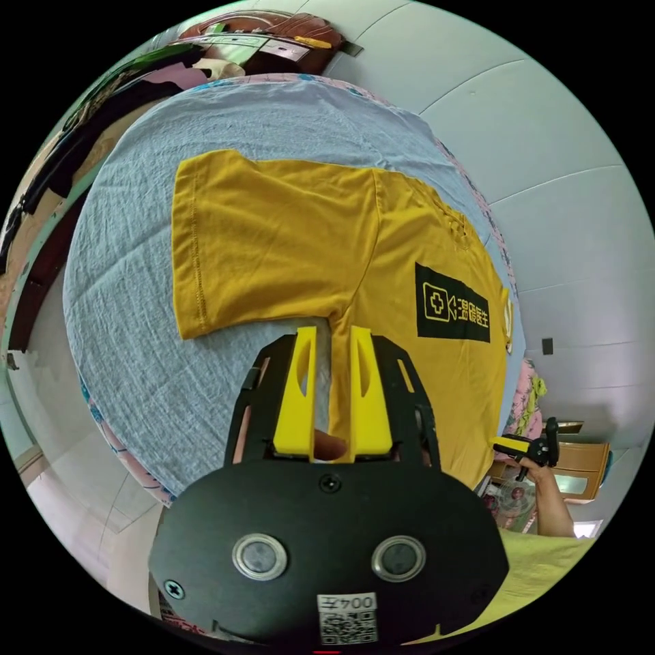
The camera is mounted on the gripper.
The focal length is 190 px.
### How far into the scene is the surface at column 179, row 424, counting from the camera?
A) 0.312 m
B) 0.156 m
B) 0.156 m

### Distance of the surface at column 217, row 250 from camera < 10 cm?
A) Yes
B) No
B) No

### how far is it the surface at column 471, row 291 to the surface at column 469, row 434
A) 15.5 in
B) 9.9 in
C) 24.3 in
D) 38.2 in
A) 15.5 in

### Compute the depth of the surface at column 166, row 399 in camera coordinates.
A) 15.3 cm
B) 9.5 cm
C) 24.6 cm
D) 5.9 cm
A) 15.3 cm

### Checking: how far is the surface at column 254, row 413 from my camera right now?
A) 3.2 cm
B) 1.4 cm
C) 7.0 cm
C) 7.0 cm

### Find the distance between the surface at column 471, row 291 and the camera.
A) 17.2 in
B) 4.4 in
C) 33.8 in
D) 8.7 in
A) 17.2 in

